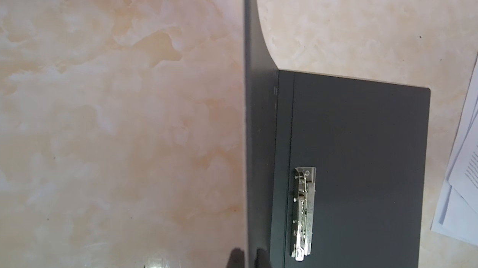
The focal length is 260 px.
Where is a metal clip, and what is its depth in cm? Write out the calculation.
Location: (305, 173)
Edge pixels: (300, 260), (305, 166)
Span in the image = sqrt((305 - 300)**2 + (260 - 166)**2) = 94 px
Physical span ~ 10.3 cm
Depth = focal length * physical span / span in the image = 260 * 10.3 / 94 = 28.5 cm
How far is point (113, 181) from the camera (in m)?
0.230
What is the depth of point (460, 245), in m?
0.426
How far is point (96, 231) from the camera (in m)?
0.226
